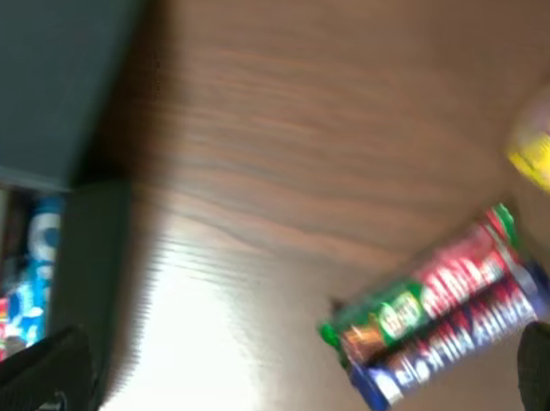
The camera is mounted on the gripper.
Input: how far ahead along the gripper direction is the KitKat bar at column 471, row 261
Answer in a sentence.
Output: The approach-axis offset between the TCP and the KitKat bar at column 471, row 261 is 15.8 cm.
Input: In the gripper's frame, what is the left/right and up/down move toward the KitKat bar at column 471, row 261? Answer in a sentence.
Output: The in-plane displacement from the gripper axis to the KitKat bar at column 471, row 261 amounts to 10.6 cm to the right and 7.6 cm down.
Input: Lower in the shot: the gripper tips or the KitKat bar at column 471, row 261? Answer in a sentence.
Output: In the shot, the gripper tips appear lower than the KitKat bar at column 471, row 261.
